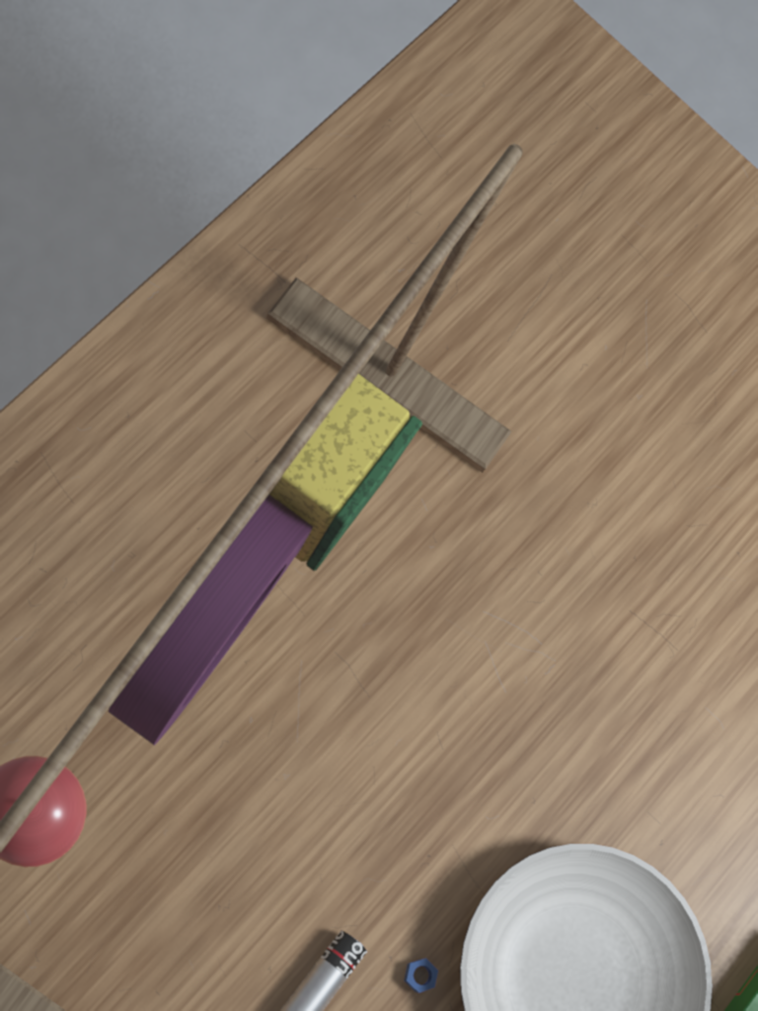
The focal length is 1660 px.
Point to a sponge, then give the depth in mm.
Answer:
(344,465), 690 mm

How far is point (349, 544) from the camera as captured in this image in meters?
0.972

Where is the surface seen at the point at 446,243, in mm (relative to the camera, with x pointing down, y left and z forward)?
(-111, -29, 706)

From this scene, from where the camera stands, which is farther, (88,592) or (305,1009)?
(88,592)

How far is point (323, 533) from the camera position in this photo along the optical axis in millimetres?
717

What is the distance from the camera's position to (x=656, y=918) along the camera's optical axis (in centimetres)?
93.2

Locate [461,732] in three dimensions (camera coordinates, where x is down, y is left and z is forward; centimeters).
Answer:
(13.0, -4.7, 95.4)

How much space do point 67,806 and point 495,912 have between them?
1.150 feet

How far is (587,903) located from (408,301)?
1.332 feet

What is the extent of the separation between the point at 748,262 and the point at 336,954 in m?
0.511

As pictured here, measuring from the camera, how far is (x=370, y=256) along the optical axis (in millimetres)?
1024

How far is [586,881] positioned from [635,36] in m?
1.470

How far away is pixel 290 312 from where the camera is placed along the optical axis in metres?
0.991

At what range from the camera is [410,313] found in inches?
40.11

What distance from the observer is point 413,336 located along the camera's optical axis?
92.9cm

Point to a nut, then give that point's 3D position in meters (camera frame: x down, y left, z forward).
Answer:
(430, 979), at (0.259, -0.028, 0.905)

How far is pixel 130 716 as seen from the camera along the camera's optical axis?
0.683 m
